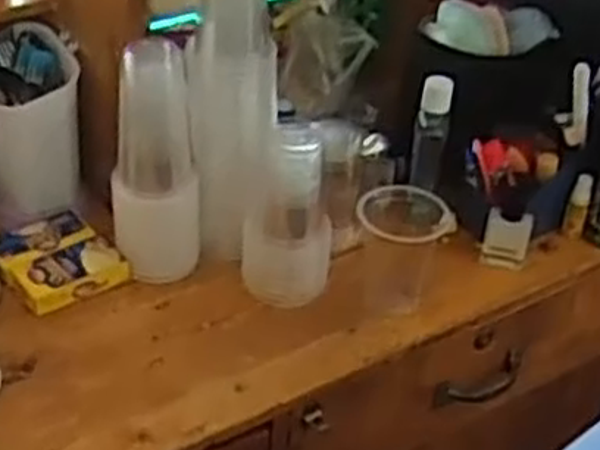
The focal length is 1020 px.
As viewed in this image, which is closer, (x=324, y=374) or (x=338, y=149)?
(x=324, y=374)

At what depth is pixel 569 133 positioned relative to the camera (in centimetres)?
113.8

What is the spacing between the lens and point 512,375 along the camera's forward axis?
119.3cm

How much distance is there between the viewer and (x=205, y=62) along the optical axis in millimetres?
964

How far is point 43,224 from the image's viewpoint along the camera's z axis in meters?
1.09

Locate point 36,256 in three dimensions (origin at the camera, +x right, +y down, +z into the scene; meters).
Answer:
(-0.280, 0.034, 1.060)

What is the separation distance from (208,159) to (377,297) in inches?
9.23

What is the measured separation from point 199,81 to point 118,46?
4.20 inches

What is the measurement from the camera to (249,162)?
3.492ft

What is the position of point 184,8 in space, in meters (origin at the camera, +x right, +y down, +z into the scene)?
(-0.116, -0.219, 1.019)

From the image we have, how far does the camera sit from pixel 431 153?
114.1 cm

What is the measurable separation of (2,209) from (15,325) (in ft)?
0.60

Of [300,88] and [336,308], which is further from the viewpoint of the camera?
[300,88]

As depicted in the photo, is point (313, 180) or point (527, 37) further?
point (527, 37)

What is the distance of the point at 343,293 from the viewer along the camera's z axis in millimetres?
1112

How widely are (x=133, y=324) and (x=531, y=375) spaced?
49.8 cm

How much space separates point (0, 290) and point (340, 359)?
0.37 m

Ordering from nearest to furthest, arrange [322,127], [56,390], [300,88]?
[56,390] → [322,127] → [300,88]

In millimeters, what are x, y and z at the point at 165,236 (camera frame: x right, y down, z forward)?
(-142, 12, 1064)

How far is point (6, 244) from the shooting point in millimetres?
1068

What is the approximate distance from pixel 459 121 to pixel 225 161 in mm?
264

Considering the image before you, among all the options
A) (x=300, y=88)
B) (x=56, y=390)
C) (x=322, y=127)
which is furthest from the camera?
(x=300, y=88)

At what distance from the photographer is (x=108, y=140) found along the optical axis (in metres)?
1.13
